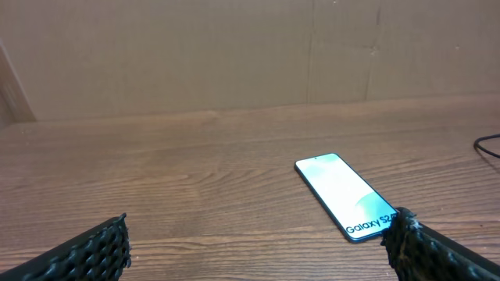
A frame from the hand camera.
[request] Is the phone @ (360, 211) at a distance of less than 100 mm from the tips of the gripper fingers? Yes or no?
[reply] No
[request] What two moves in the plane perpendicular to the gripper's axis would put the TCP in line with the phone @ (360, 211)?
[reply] Right 135 mm, down 141 mm
